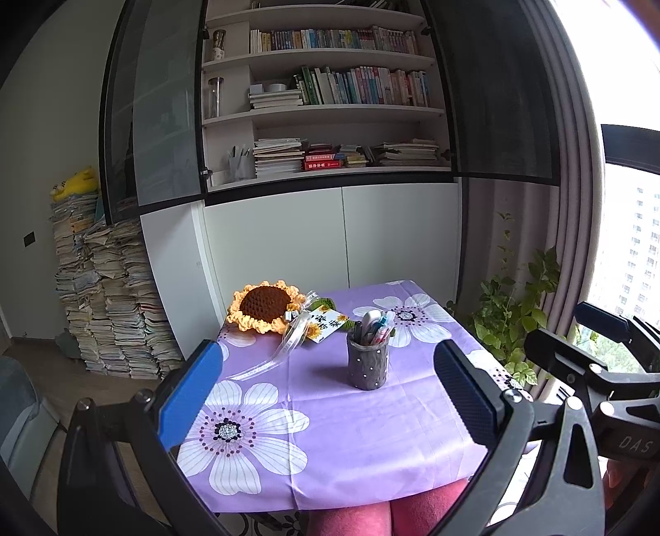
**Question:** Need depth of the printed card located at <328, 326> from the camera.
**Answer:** ~0.550 metres

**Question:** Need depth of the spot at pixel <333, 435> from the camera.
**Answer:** ~0.313 metres

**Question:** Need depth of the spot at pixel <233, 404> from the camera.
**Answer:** ~0.369 metres

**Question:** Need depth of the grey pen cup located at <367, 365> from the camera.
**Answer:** ~0.376 metres

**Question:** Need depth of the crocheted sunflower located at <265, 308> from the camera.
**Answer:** ~0.582 metres

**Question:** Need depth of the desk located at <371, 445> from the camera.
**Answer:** ~0.288 metres

